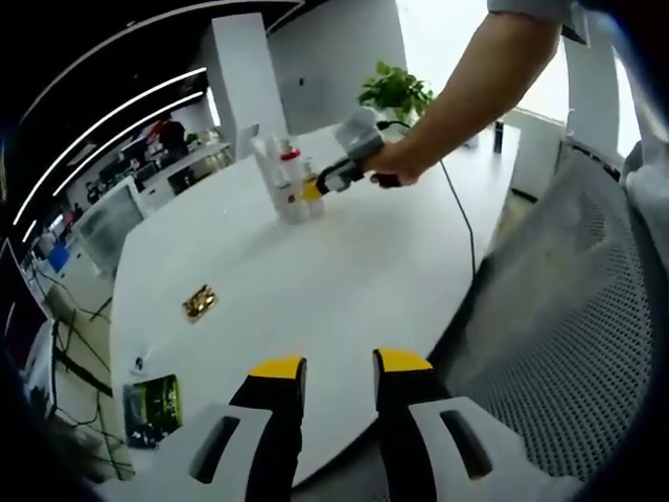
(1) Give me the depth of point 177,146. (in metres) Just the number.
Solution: 2.759
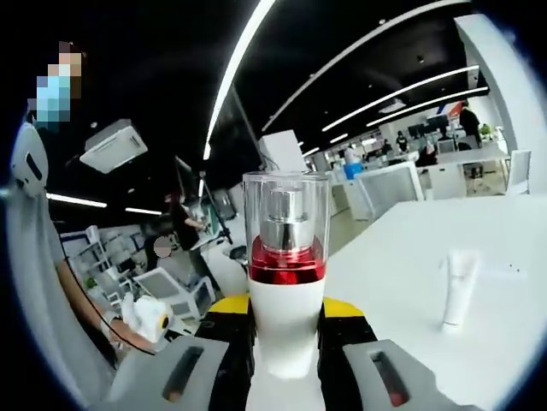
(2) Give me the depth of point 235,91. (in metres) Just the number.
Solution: 0.526
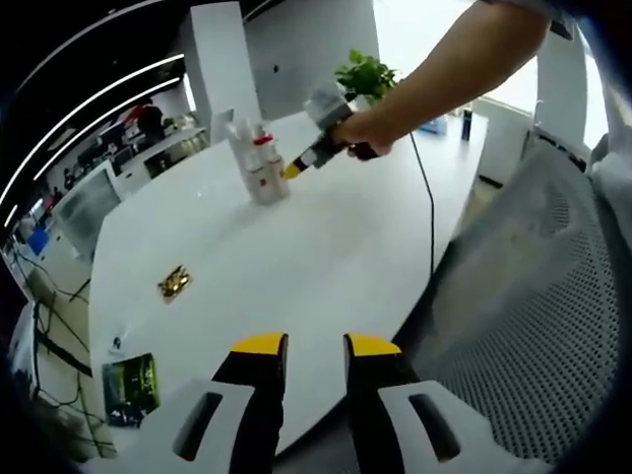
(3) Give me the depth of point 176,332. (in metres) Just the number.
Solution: 0.239
